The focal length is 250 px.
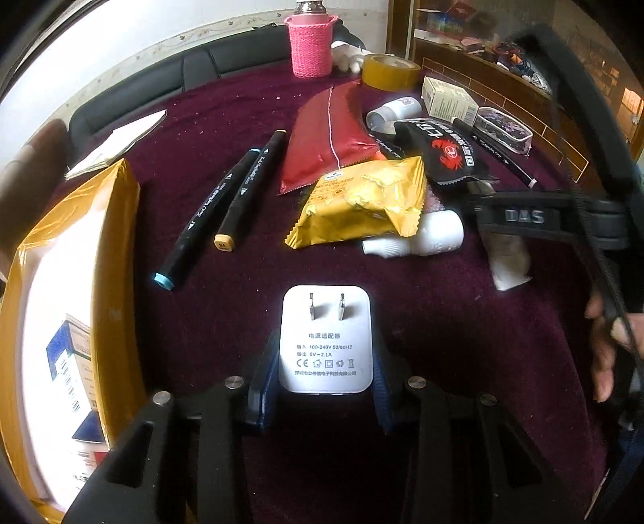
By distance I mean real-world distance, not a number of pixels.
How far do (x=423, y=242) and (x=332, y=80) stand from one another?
1.291ft

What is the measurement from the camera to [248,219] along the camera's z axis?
0.549 feet

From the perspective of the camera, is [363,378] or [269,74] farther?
[269,74]

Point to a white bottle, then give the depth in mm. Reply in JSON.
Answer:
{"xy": [423, 238], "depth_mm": 134}

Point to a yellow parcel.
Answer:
(60, 302)

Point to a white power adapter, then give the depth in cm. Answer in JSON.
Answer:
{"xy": [325, 323], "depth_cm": 9.7}

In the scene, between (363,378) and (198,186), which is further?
(198,186)

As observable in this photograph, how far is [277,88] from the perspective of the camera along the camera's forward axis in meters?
0.326

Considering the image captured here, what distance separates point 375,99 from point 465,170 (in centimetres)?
24.3

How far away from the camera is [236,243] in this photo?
0.506 feet

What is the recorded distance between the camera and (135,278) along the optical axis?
0.143 m

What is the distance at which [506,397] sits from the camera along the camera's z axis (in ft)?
0.322

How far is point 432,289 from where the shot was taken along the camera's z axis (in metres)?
0.136

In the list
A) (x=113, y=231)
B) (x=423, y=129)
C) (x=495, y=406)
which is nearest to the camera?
(x=495, y=406)

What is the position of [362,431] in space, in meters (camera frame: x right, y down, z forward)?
(0.018, 0.074, 0.098)

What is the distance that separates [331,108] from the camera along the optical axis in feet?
0.591

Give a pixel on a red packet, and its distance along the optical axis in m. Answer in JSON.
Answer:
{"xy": [326, 137], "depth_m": 0.164}

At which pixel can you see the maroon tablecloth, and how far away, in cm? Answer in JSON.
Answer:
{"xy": [443, 331], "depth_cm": 12.2}

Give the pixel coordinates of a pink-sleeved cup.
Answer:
(312, 44)

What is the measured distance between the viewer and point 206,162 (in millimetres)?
212

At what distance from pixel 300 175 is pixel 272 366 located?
0.137 m

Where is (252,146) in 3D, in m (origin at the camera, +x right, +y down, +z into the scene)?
(-0.072, -0.127, 0.221)

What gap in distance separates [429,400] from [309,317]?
0.056 m
